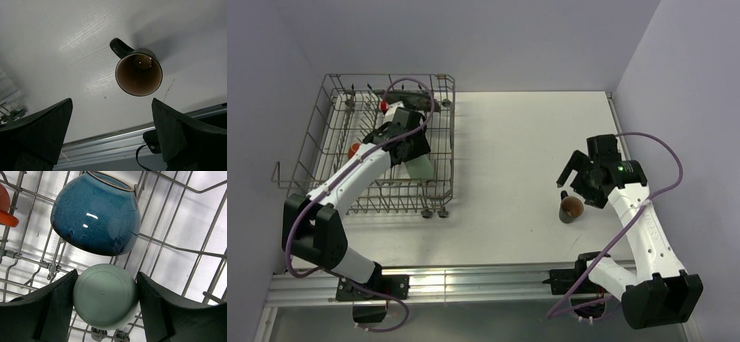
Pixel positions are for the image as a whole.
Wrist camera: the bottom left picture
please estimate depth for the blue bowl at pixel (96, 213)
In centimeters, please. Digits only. 14.1
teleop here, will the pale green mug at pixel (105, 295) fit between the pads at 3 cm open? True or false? false
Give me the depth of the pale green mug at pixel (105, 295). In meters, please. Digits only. 0.116
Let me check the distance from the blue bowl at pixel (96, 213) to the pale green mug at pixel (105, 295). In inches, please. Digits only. 3.2
